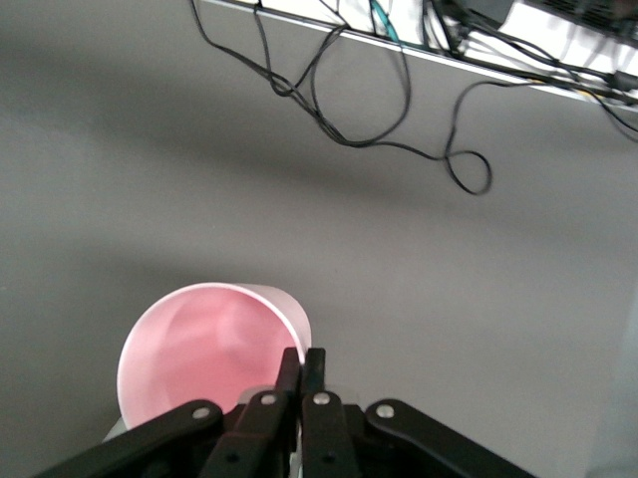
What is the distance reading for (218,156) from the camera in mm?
488

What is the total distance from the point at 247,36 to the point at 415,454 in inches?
19.93

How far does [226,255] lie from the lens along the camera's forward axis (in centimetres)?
49.9

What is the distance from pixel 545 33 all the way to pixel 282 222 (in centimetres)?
42.8

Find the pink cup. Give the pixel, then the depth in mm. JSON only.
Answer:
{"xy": [203, 350], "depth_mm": 200}

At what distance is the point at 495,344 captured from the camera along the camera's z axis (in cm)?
53.9

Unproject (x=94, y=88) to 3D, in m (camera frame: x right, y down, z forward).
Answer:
(-0.280, -0.188, 0.470)

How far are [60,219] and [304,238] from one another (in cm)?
30.8

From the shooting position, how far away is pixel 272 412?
0.112 metres

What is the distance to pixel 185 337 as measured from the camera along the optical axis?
190mm

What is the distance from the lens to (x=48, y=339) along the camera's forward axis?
1.613 ft

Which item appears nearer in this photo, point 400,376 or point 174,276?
point 174,276

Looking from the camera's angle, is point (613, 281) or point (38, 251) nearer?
point (38, 251)

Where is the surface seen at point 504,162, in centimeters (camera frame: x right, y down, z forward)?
(24.7, -10.5, 51.8)

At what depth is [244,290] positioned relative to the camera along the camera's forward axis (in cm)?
15.9

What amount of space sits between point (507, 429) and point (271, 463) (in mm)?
575

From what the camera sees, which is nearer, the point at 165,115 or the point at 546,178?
the point at 165,115

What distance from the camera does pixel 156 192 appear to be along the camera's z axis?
0.486 m
